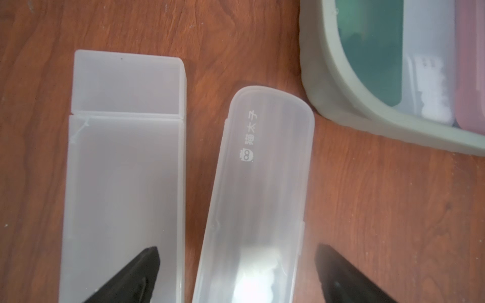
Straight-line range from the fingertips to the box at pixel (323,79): 0.11 metres.
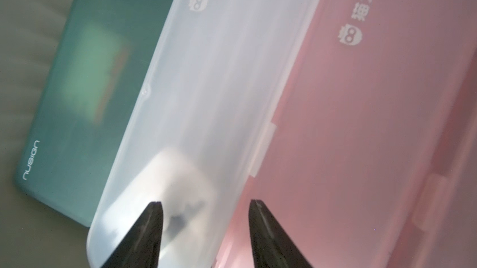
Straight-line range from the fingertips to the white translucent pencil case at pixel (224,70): 0.07 metres.
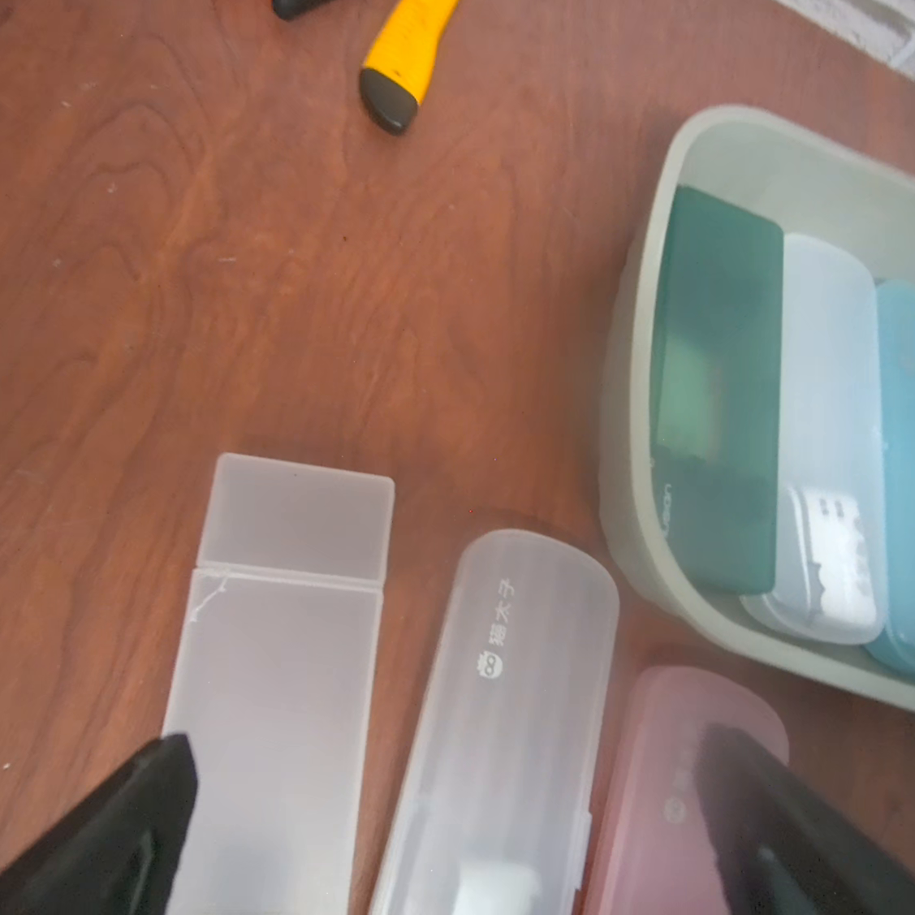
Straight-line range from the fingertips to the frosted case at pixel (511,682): 0.14 metres.
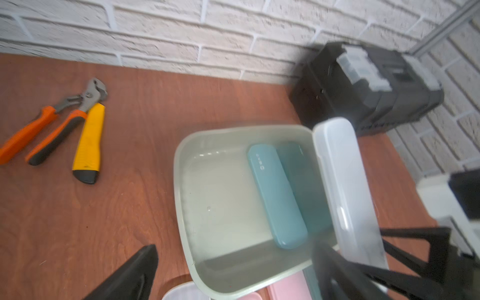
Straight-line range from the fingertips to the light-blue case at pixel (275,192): 0.28 metres.
